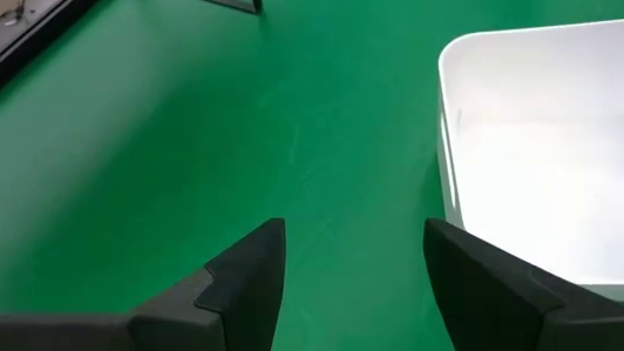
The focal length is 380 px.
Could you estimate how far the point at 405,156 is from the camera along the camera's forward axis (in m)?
0.28

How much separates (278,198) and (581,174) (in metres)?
0.21

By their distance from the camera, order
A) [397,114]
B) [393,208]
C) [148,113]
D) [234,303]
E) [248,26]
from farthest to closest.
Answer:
[248,26]
[148,113]
[397,114]
[393,208]
[234,303]

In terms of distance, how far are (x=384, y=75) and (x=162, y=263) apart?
0.23m

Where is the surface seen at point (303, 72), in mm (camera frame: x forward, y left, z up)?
(340, 8, 93)

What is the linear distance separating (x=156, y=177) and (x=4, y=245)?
0.12m

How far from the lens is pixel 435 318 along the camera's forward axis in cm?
22.4

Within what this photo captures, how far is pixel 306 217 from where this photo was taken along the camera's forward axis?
0.882 feet

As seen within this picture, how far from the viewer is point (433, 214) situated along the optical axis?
0.842 ft

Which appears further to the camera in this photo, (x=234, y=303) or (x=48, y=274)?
(x=48, y=274)

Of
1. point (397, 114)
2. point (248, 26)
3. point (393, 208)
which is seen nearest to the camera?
point (393, 208)

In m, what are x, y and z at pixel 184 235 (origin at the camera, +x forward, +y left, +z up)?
(0.275, 0.092, -0.043)

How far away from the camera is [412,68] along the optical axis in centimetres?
32.5

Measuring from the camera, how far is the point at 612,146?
0.845 ft

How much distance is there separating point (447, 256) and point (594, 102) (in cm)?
24.5

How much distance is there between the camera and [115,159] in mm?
321

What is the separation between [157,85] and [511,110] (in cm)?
30.5

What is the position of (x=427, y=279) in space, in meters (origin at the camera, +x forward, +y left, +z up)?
(0.236, -0.072, -0.065)

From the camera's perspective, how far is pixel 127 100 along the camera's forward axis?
355mm

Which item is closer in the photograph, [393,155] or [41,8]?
[393,155]

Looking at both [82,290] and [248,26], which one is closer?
[82,290]

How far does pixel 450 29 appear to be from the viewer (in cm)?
34.2

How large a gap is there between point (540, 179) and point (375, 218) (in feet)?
0.38
